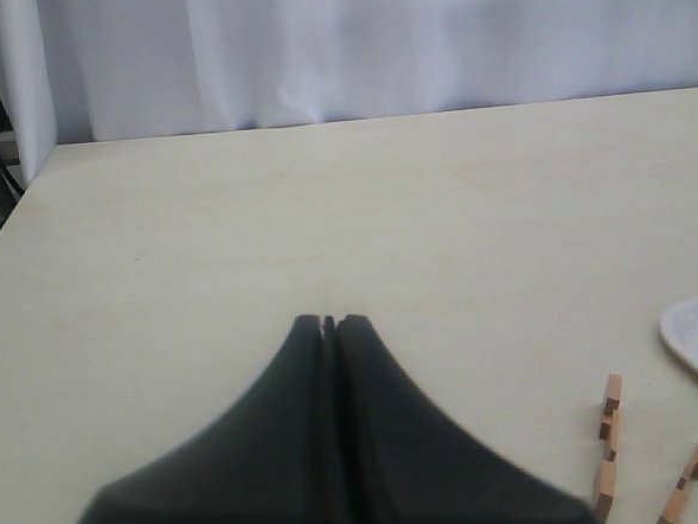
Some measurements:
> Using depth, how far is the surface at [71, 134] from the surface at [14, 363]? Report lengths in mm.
375mm.
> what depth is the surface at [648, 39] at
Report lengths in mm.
643mm.
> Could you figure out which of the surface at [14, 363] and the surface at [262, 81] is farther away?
The surface at [262, 81].
